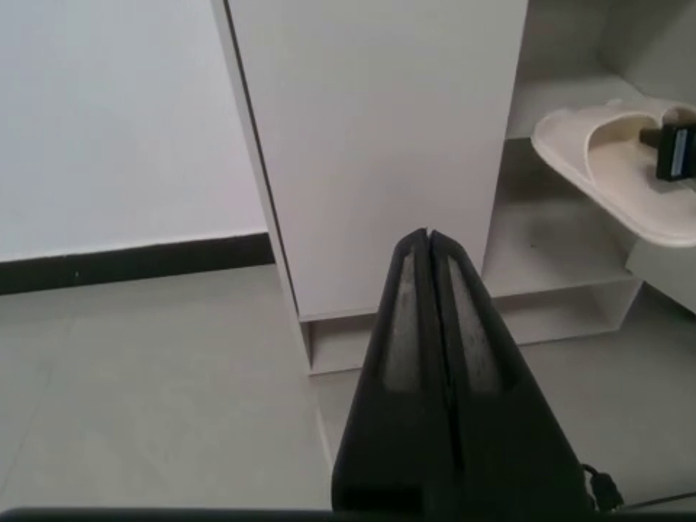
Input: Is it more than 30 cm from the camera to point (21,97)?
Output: yes
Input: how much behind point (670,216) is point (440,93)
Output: about 8.7 cm
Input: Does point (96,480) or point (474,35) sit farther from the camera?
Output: point (96,480)
